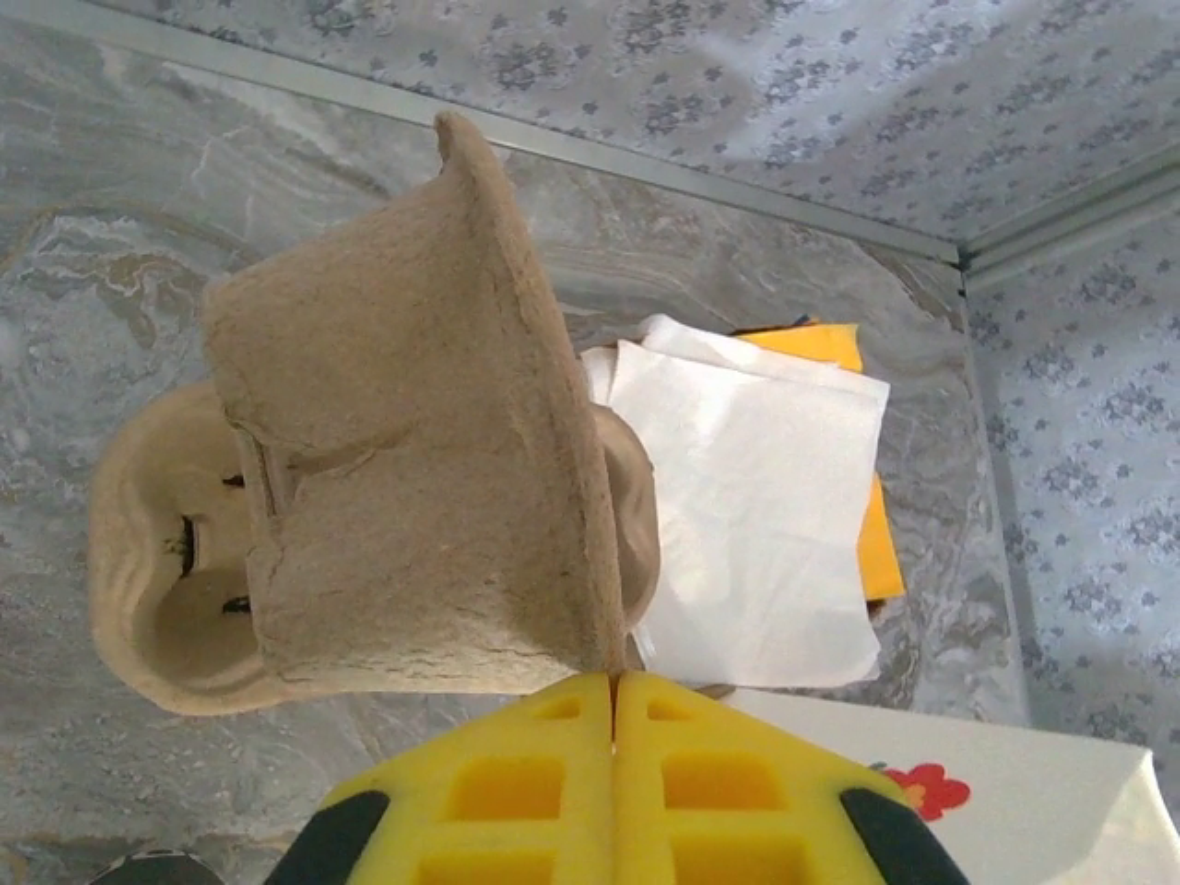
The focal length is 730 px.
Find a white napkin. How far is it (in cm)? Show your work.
Pixel: (760, 450)
Edge pixels: (724, 682), (736, 339)
Size in the image = √((736 - 724)² + (682 - 339)²) = 343 px
Actual size ≈ 21.7 cm
Depth = focal length · actual size / size in the image = 730 · 21.7 / 343 = 46.2 cm
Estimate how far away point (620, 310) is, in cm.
50.5
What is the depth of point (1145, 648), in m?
0.64
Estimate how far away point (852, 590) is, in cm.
48.3
